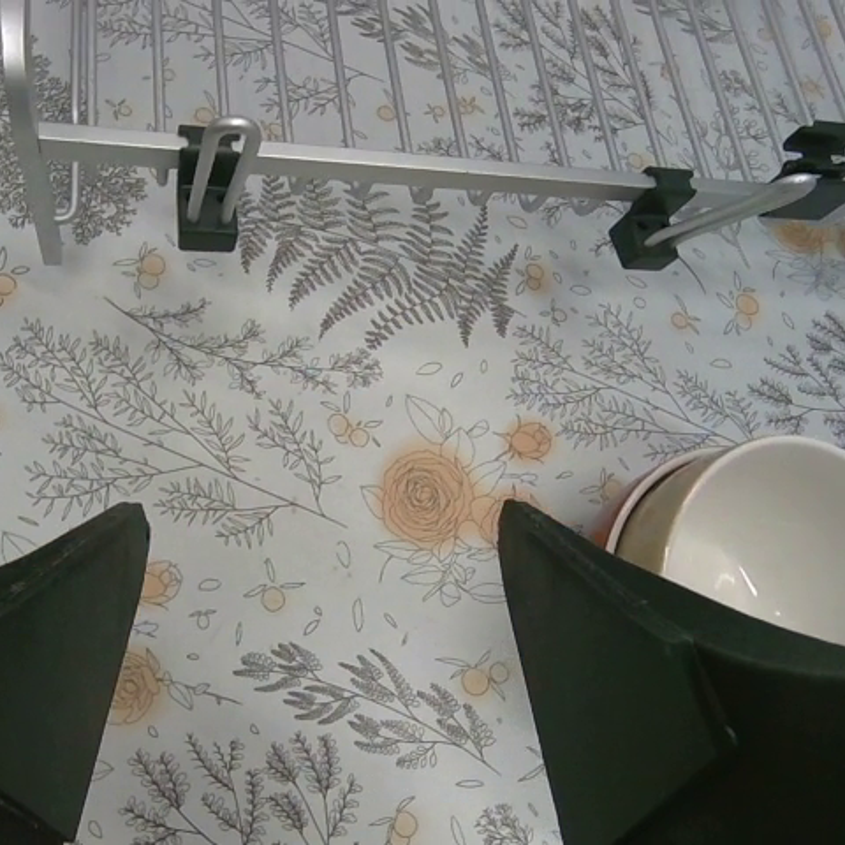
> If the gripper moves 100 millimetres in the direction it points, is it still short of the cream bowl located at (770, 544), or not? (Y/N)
N
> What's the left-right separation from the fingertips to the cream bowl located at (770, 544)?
172 millimetres right
